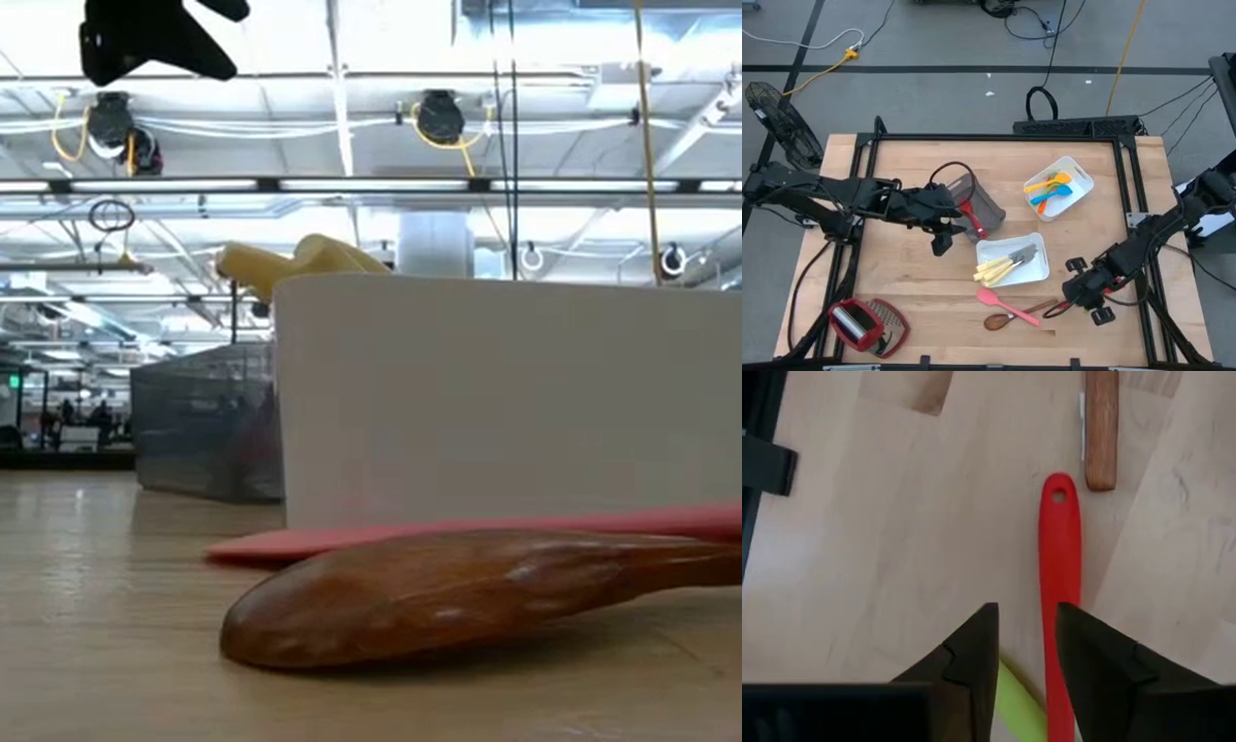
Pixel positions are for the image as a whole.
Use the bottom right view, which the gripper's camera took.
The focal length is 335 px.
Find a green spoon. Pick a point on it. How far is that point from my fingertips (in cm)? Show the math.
Where the fingertips would meet: pixel (1026, 616), depth ≈ 10.9 cm
Green spoon: pixel (1017, 693), depth ≈ 14.5 cm
Ahead = object depth - fingertip depth = 14.5 - 10.9 = 3.6 cm
Right of the fingertips ≈ 0.0 cm
Down from the fingertips ≈ 4.0 cm
Total distance = sqrt(ahead^2 + right^2 + down^2) = sqrt(3.6^2 + 0.0^2 + 4.0^2) = 5.4 cm
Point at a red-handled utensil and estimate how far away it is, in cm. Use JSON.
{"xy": [1060, 567], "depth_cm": 13.8}
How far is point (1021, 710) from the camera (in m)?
0.143
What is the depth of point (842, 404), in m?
0.167
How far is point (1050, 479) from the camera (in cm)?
14.0
